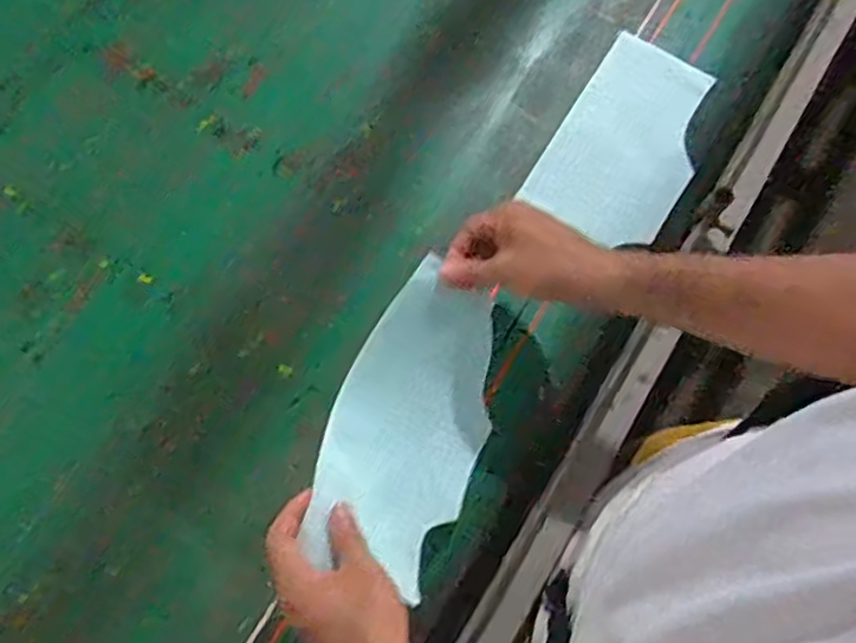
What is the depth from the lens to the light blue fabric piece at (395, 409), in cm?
62.9
